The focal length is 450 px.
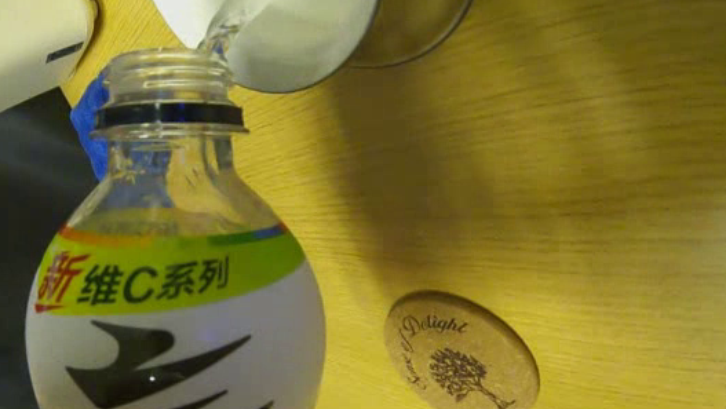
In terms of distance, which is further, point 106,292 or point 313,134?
point 313,134

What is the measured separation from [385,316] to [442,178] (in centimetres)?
12.2

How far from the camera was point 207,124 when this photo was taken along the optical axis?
0.08m

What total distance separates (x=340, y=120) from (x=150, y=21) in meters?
0.17

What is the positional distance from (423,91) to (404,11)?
1.47 inches

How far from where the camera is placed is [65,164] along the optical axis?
0.52 meters

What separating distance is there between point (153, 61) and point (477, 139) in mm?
125

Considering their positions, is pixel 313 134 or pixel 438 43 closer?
pixel 438 43

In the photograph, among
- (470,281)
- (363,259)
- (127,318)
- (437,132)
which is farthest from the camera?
(363,259)

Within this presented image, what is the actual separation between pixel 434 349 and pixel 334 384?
17.7 cm

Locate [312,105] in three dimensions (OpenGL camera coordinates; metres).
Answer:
(-0.023, 0.057, -0.219)

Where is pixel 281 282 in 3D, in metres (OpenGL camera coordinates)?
(-0.015, -0.016, -0.079)

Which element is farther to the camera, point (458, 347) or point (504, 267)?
point (458, 347)

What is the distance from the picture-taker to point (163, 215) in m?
0.07

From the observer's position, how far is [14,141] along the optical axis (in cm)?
45.8

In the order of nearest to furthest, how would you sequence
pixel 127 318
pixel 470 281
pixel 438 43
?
1. pixel 127 318
2. pixel 438 43
3. pixel 470 281

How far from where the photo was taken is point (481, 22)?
14.0 cm

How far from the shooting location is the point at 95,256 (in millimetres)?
65

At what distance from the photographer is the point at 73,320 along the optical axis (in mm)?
58

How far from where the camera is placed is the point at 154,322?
6.0 cm

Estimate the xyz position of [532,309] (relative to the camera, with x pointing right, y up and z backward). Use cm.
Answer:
(8.1, -4.9, -18.8)

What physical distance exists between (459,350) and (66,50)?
1.260 ft

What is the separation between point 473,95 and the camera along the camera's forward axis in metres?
0.16
